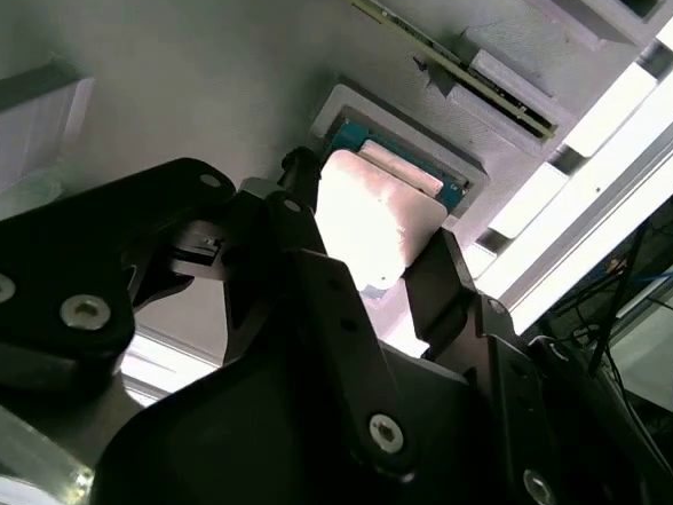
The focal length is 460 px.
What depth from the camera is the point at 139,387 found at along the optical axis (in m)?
0.234

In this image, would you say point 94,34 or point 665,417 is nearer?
point 94,34

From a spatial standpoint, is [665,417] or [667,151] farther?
[665,417]

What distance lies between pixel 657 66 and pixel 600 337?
966mm

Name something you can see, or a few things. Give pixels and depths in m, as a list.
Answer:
- chip (377, 215): 0.146 m

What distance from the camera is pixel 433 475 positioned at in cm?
6.9

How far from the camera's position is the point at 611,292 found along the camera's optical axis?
42.93 inches

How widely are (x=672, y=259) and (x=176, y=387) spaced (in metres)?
1.281

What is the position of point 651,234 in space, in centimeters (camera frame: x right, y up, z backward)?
(77.8, 4.5, -110.0)

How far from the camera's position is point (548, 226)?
0.175 m

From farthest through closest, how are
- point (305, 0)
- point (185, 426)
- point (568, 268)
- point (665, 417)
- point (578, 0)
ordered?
1. point (665, 417)
2. point (568, 268)
3. point (305, 0)
4. point (578, 0)
5. point (185, 426)

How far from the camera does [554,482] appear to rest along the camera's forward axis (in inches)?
2.79

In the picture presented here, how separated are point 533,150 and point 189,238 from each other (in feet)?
0.315

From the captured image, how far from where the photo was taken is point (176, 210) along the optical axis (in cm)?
9.5

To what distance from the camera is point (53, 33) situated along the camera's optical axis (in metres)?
0.137

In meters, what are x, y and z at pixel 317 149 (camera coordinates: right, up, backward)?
(-0.006, 0.035, -0.155)

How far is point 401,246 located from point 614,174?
84 mm

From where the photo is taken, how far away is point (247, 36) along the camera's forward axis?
13.6 centimetres
